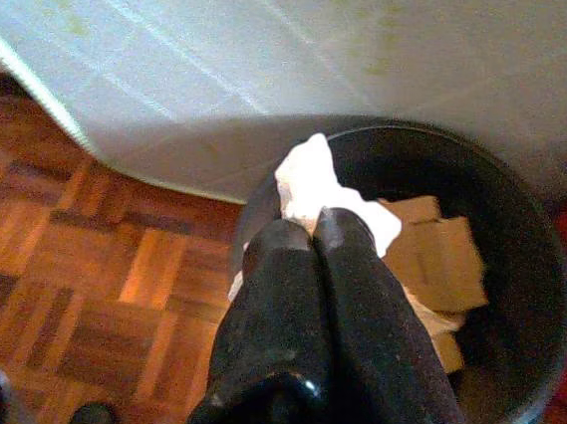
<question>Does the white crumpled tissue at pixel x=311, y=181 or the black round bin at pixel x=496, y=305 sit farther from the camera?</question>
<answer>The more distant is the black round bin.</answer>
<question>Measure the straight-line distance from the white crumpled tissue at pixel x=311, y=181 to the black round bin at pixel x=496, y=305. No need to be exact.</question>
<answer>Close to 14 inches.</answer>
<question>What's the camera's distance to the surface at x=42, y=18? No need to be exact.</question>
<answer>The camera is 16 inches from the surface at x=42, y=18.</answer>
